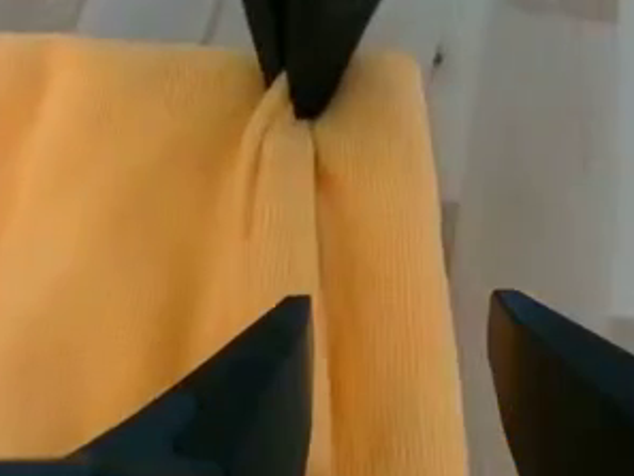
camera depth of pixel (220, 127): 19.9 centimeters
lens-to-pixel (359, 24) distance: 18.8 centimeters
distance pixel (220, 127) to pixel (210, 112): 0.6 centimeters
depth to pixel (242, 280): 18.1 centimeters
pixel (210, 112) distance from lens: 20.0 centimeters
